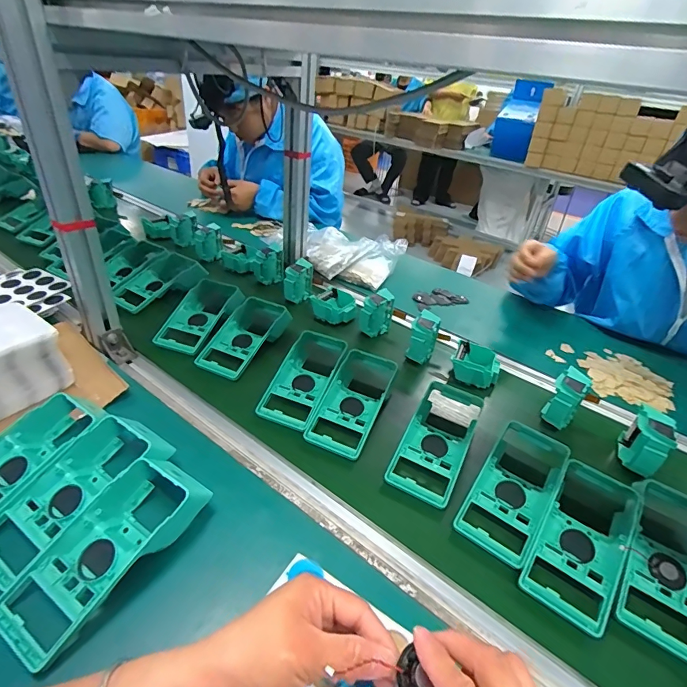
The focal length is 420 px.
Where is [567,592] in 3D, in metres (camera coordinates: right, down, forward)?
(0.228, 0.254, 0.427)

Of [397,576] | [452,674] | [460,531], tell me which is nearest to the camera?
[452,674]

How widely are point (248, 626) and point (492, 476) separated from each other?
14.37 inches

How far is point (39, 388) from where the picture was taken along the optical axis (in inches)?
22.19

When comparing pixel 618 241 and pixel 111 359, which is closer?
pixel 111 359

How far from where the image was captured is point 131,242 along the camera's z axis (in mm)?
939

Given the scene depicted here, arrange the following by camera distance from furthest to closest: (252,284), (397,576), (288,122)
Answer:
(252,284)
(288,122)
(397,576)

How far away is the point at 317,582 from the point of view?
10.79 inches

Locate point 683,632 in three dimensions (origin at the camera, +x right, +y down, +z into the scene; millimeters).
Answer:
(340, 289, 422)

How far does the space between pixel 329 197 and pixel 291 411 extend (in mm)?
891

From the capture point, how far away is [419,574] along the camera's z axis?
16.94 inches

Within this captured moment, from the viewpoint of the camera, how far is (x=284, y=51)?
72.0 cm

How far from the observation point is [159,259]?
88.2 centimetres

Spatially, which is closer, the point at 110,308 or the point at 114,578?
the point at 114,578

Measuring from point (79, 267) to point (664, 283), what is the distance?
1.033m

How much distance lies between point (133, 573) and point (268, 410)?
0.829 ft

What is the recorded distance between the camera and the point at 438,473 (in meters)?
0.530

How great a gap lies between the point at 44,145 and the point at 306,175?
1.589 feet

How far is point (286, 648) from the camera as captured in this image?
24.2 centimetres

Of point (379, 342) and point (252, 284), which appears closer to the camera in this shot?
point (379, 342)

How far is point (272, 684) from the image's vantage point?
0.233 metres

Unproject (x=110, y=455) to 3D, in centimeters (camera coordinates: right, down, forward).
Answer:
(-28.5, 13.6, 50.5)

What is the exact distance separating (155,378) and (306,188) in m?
0.513
